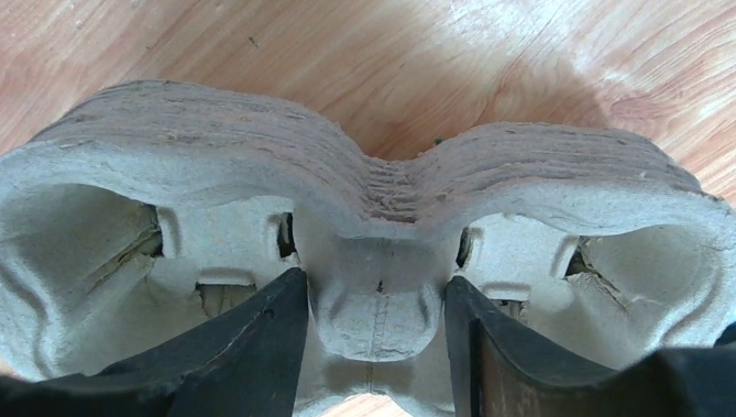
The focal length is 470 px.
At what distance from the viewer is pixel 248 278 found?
176 mm

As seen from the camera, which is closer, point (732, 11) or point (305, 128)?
point (305, 128)

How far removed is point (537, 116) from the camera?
0.190 meters

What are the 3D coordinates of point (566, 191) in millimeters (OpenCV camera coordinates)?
(49, -4, 115)

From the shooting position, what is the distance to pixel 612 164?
127mm

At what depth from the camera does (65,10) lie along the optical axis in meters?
0.173

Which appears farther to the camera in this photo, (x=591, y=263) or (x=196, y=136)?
(x=591, y=263)

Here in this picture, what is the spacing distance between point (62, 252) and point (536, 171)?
13.0 cm

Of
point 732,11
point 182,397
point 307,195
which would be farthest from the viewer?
point 732,11

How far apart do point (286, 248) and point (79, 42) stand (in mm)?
107

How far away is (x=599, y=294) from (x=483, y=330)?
10.1 centimetres

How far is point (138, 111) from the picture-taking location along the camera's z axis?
0.405 ft

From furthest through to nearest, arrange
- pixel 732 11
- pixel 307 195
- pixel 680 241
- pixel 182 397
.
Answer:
pixel 732 11, pixel 680 241, pixel 307 195, pixel 182 397

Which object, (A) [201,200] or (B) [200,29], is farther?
(B) [200,29]

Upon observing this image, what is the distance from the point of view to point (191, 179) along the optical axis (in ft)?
0.365

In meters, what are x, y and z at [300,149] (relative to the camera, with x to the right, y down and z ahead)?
(-0.017, -0.015, 0.122)

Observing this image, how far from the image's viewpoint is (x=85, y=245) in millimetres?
141

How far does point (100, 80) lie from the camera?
18.6cm

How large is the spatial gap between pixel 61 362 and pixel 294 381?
2.83 inches

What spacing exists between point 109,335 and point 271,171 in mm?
92

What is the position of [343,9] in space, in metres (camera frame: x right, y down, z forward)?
(-0.008, -0.071, 0.171)

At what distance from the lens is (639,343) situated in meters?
0.152

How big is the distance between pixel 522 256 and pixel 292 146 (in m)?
0.101
